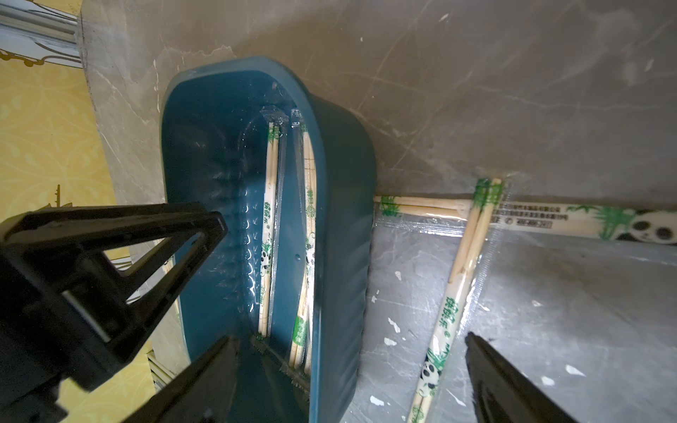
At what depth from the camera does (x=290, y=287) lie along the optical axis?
0.212 meters

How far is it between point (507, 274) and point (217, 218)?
0.168 metres

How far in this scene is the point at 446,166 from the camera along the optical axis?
127mm

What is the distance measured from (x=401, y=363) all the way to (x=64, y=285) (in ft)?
0.591

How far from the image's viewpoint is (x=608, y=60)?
0.294 ft

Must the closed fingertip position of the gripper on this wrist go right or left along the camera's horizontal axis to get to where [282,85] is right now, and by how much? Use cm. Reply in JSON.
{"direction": "left", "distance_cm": 2.2}

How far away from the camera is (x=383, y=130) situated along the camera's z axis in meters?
0.144

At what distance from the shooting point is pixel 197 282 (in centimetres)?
20.8

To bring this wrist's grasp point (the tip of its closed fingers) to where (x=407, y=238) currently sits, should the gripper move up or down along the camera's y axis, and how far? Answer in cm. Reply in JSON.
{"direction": "up", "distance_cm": 3.5}

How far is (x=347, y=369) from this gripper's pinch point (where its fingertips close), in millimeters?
71

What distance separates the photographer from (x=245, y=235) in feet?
0.740

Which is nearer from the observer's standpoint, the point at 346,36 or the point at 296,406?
the point at 346,36

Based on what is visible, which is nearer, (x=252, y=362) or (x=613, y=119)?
(x=613, y=119)

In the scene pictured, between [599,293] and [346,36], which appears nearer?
[599,293]

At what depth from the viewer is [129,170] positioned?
17.18 inches

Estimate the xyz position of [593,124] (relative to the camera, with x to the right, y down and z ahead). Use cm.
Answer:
(10.1, -3.3, 9.4)

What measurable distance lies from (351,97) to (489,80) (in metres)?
0.076

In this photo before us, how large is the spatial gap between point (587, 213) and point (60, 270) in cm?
21.2

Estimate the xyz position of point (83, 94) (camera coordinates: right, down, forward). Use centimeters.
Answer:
(-55.5, -23.6, 51.0)

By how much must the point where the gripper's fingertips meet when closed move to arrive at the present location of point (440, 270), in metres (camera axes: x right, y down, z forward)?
(0.057, -0.019, 0.043)

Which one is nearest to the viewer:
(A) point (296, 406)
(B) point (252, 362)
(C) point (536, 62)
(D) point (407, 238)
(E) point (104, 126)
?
(C) point (536, 62)

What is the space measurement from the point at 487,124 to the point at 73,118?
755mm

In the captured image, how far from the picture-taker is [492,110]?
0.367 ft

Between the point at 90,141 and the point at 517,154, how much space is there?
0.754 meters

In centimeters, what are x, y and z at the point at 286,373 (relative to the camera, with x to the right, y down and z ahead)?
(-5.3, 14.5, 22.9)

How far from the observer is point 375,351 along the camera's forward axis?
6.88 inches

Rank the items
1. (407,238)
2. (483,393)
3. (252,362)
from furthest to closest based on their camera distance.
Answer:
(252,362) > (407,238) > (483,393)
